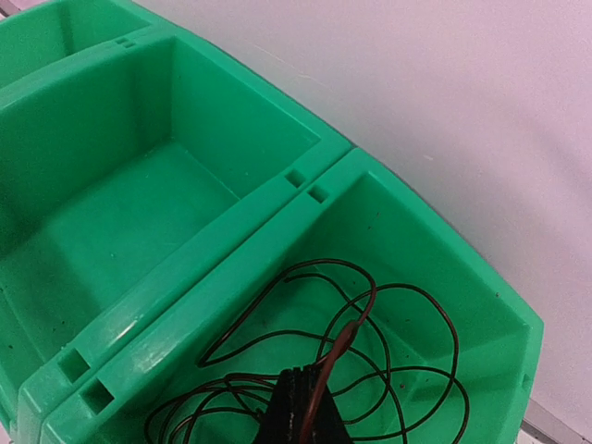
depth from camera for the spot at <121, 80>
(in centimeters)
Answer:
~13.1 cm
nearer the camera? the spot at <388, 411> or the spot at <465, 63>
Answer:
The spot at <465, 63>
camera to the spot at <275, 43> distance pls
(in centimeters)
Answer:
~13.9 cm
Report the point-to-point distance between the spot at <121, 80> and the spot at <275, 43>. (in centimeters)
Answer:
~8.0 cm
